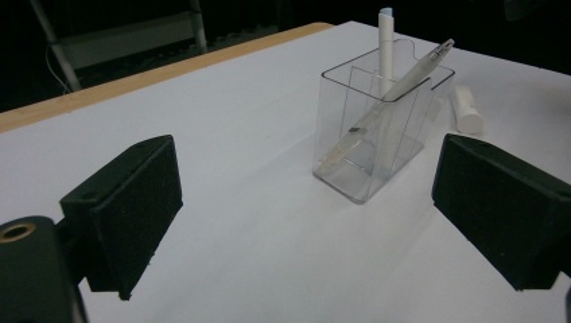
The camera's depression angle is 41°.
